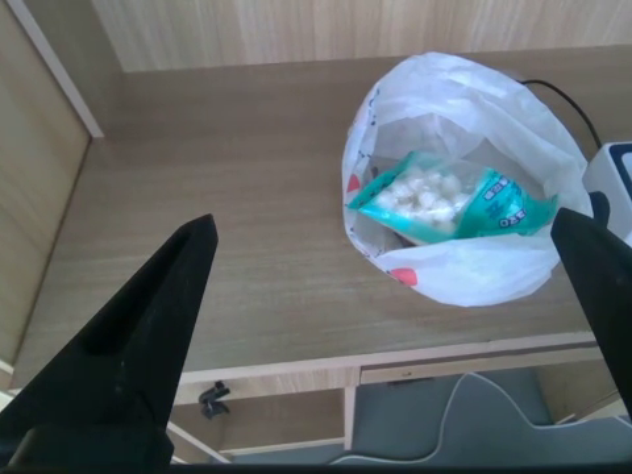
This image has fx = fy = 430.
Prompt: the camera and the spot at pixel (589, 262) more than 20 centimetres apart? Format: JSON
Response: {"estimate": false}

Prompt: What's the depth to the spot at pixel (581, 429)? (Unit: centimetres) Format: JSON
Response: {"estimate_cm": 98.4}

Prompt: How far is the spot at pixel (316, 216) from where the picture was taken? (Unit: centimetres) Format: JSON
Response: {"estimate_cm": 49.3}

